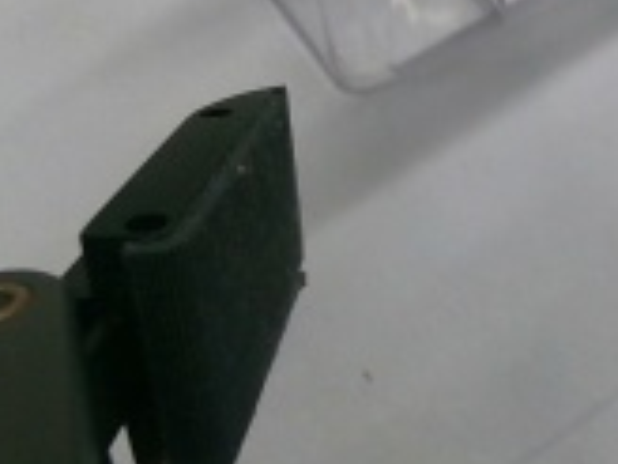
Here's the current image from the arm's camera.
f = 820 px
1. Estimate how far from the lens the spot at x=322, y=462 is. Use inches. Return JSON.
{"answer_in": 6.2}
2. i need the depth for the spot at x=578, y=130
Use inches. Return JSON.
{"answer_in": 7.1}
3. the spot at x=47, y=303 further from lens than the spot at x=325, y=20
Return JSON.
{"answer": false}
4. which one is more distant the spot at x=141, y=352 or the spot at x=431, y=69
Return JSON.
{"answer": "spot at x=431, y=69"}
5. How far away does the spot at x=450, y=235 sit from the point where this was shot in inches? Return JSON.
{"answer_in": 6.8}
